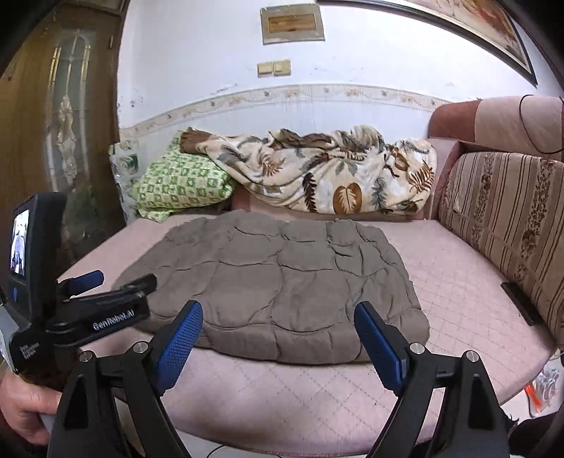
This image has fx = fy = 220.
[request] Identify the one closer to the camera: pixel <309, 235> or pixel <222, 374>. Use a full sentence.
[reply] Of pixel <309, 235> and pixel <222, 374>, the one in front from the camera's view is pixel <222, 374>.
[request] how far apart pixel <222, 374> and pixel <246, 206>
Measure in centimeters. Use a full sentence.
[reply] The actual distance between pixel <222, 374> and pixel <246, 206> is close to 69.3 centimeters.
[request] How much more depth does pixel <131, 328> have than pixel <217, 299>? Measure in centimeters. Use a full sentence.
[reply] From the camera, pixel <131, 328> is more distant than pixel <217, 299> by 4.7 centimeters.
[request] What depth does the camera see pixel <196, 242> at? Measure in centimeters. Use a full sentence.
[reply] The picture puts pixel <196, 242> at a depth of 42.3 centimeters.
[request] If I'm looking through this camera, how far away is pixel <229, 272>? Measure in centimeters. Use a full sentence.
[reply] From the look of it, pixel <229, 272> is 30.7 centimeters from the camera.
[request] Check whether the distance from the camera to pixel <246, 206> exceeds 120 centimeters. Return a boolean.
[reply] false
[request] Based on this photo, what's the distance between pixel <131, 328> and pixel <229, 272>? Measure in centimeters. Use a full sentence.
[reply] The straight-line distance between pixel <131, 328> and pixel <229, 272> is 23.8 centimeters.
